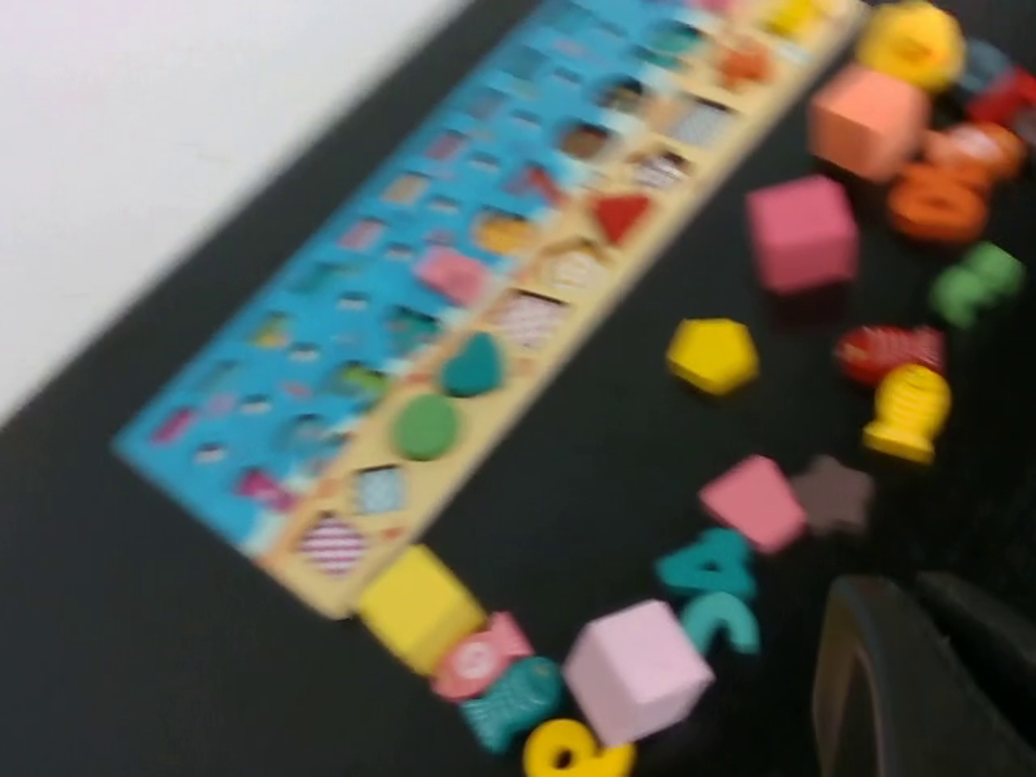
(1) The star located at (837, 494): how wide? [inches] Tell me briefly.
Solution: The width of the star located at (837, 494) is 1.2 in.
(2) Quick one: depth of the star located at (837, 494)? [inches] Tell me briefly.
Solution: The distance between the lens and the star located at (837, 494) is 16.7 in.
